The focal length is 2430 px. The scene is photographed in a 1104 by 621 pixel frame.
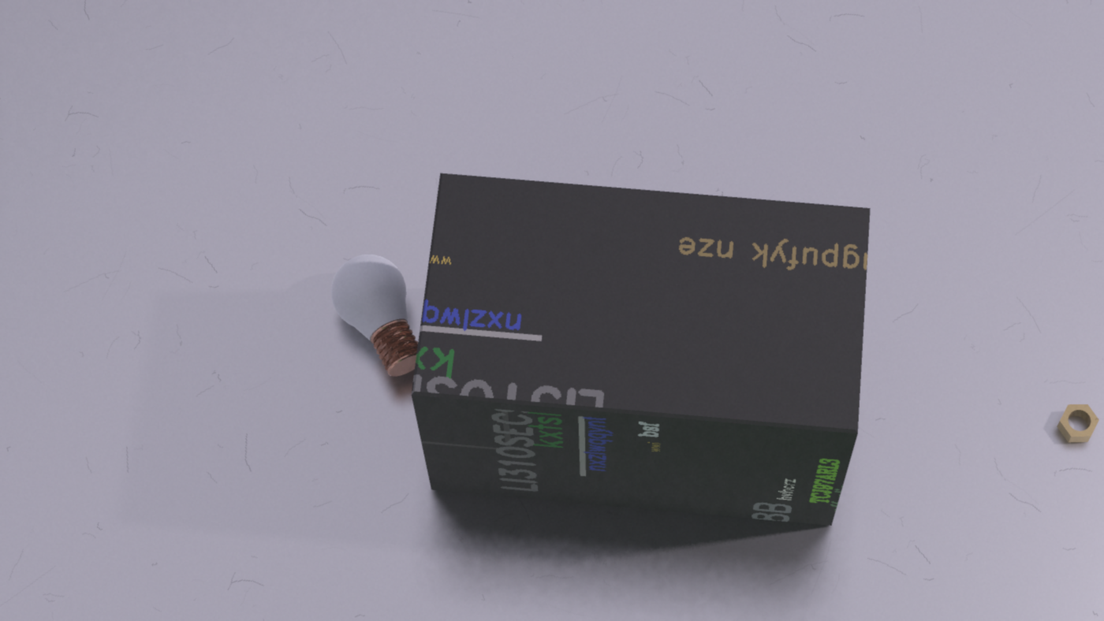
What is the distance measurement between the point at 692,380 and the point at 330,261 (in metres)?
0.145

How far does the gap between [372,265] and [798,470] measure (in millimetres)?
138

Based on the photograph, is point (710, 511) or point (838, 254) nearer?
point (838, 254)

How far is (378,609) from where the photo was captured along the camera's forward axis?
672 mm

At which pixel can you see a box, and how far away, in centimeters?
[641, 347], 61.6 centimeters

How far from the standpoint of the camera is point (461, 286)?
2.045 ft

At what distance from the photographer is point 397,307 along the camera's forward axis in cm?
68.8

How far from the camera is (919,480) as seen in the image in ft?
2.240

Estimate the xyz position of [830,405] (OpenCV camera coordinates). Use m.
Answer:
(0.070, 0.024, 0.609)

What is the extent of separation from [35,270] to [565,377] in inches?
7.34

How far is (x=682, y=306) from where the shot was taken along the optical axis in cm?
62.0

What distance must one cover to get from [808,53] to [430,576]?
0.197 meters

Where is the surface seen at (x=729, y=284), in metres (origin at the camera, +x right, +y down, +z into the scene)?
(0.046, -0.007, 0.622)

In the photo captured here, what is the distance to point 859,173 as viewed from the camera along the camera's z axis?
719mm

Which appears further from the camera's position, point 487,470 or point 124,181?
point 124,181

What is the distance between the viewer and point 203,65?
2.421 ft

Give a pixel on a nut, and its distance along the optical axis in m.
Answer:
[1082,413], 0.686 m

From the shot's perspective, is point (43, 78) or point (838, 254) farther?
point (43, 78)

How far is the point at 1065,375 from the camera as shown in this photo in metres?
0.694
